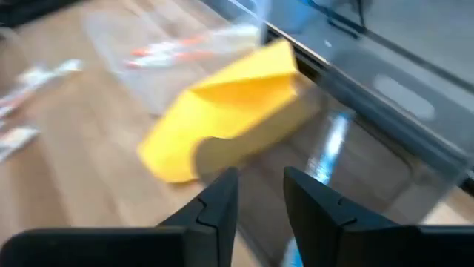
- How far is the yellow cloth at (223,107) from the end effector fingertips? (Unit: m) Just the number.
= 0.19
